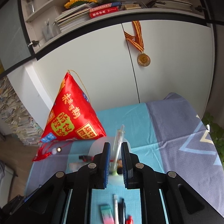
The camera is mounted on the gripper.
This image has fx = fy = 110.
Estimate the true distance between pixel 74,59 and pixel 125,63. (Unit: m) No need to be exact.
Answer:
0.26
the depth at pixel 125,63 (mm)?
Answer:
471
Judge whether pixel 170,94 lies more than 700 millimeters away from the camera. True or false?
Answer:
False
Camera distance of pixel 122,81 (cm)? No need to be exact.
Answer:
54
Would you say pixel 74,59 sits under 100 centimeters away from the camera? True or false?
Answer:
True
